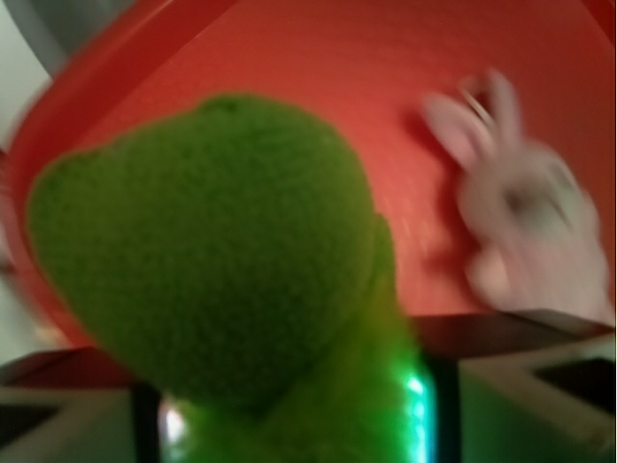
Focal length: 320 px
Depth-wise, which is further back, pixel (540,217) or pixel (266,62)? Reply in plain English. Pixel (266,62) is further away.
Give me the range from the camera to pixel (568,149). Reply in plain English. Approximately 12.0 cm.
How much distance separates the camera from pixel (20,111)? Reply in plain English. It's about 12.9 cm away.
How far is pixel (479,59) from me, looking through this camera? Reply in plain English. 11.8 cm or so.
